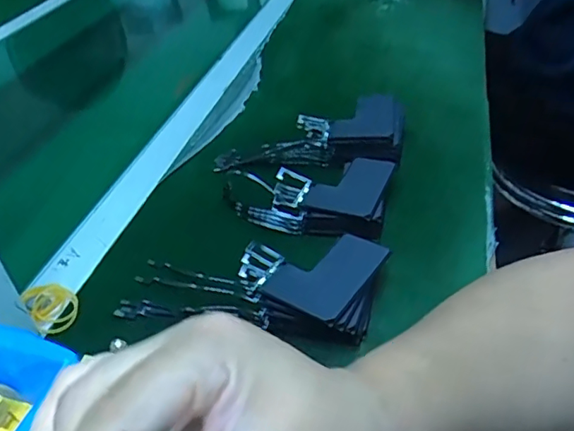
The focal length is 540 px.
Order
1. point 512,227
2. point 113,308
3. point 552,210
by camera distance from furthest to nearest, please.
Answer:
point 512,227 → point 552,210 → point 113,308

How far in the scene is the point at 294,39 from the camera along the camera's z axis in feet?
2.804

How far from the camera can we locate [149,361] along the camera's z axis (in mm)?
156

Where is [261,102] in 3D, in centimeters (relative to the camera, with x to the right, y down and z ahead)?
(-2.9, -13.0, 62.4)

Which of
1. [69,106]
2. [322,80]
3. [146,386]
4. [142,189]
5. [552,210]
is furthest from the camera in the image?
[69,106]

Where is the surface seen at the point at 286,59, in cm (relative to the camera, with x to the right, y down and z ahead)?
(-0.1, -21.9, 76.4)

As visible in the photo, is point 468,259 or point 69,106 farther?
point 69,106

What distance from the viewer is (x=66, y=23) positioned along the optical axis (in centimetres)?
162.8

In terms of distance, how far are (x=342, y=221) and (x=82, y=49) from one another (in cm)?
157.5

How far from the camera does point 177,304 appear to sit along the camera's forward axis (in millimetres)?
380

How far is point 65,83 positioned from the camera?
1782 millimetres

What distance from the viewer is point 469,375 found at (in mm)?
218

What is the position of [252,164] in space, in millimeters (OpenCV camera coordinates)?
(-33, -49, 523)

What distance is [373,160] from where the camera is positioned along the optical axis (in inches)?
18.33

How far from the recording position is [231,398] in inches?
6.32

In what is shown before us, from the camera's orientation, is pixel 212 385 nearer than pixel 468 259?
Yes

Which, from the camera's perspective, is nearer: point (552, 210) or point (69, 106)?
point (552, 210)

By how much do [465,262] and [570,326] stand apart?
135 millimetres

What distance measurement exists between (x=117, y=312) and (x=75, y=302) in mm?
36

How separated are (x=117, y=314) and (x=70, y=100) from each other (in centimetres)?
166.0

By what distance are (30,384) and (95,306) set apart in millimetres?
100

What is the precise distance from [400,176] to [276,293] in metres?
0.178

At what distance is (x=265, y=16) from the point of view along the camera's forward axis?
824mm
